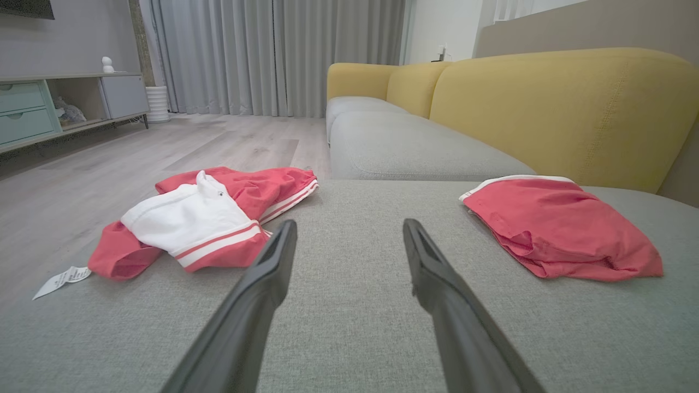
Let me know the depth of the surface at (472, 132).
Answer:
3.9 ft
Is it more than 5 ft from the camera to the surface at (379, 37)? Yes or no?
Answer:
yes
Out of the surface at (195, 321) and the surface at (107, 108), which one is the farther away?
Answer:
the surface at (107, 108)
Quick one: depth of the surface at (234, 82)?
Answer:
11.2 ft
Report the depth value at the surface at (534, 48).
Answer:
4.0 ft
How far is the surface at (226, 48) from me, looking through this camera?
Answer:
10.7 ft
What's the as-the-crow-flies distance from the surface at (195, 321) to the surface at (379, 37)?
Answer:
12.9 ft
